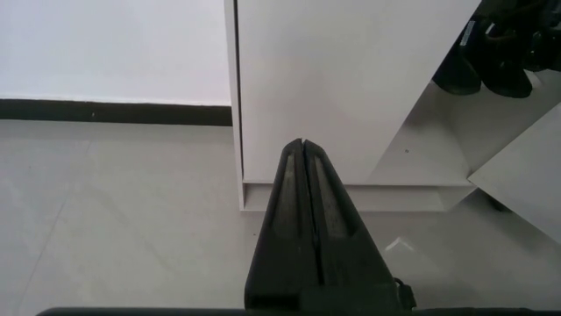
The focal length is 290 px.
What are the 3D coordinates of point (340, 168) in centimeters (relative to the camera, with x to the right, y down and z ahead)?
(8.8, 1.1, 41.1)

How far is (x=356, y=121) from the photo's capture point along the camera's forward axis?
1.096 feet

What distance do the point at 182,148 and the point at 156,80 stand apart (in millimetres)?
137

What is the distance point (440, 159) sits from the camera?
19.00 inches

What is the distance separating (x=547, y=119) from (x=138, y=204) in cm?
60.8

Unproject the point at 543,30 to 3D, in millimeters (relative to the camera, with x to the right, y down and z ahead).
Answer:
(243, -119, 259)

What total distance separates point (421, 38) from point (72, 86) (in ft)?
1.877

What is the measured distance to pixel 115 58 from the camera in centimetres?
48.1

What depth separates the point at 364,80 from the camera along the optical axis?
11.27 inches

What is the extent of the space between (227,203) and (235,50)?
0.329 metres

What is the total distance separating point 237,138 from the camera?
34.6 cm

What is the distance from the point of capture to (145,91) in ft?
1.757

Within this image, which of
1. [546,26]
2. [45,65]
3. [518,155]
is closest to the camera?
[546,26]

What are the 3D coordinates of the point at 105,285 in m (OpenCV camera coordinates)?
(-0.263, 0.191, 0.429)

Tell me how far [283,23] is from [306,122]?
0.398 feet

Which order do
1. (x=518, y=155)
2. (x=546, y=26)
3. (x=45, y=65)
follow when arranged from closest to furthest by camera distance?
(x=546, y=26)
(x=518, y=155)
(x=45, y=65)

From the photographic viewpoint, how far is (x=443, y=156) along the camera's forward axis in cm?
48.5

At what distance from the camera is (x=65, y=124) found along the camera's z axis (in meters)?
0.575

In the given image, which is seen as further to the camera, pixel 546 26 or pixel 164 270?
pixel 164 270

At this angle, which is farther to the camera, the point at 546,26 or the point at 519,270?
the point at 519,270

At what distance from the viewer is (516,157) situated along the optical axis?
39.0 centimetres

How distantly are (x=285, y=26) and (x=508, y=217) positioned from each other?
24.11 inches

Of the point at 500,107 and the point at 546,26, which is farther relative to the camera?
the point at 500,107
